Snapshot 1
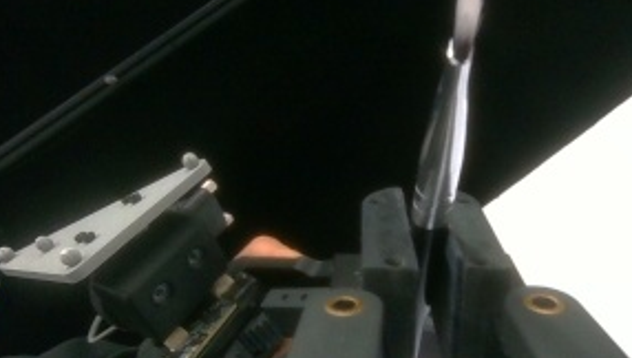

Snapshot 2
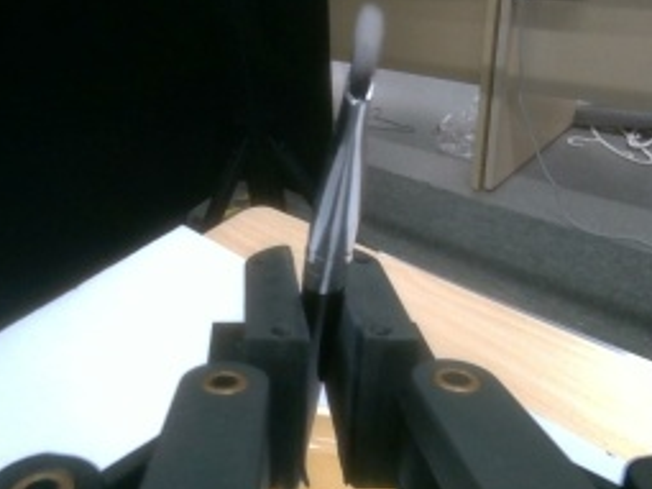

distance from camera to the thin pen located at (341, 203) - 85 mm
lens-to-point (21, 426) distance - 349 mm
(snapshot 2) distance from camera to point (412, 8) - 1750 mm
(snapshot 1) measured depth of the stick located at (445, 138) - 81 mm
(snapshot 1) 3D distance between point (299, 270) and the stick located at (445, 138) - 131 mm
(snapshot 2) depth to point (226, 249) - 533 mm
